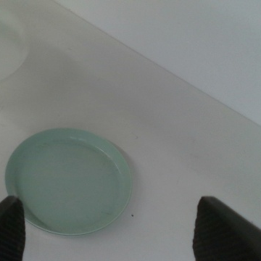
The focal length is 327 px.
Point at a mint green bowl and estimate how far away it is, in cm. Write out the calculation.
Pixel: (68, 180)
Endpoints: (5, 181), (132, 181)
Span in the image = 132 − 5 = 127 px
Physical span ≈ 18.8 cm
Depth = focal length × physical span ÷ span in the image = 327 × 18.8 ÷ 127 = 48.4 cm
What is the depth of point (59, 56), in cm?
70.2
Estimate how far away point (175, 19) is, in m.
0.643
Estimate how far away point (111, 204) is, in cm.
48.4
